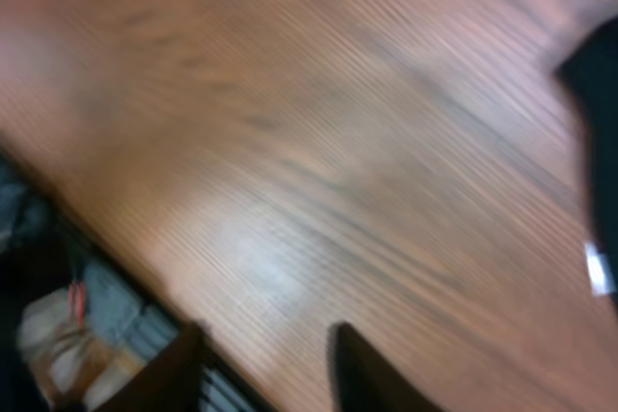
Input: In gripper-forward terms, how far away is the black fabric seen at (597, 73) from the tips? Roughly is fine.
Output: 15 centimeters
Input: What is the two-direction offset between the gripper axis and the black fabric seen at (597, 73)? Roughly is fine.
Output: right by 19 centimeters, up by 5 centimeters
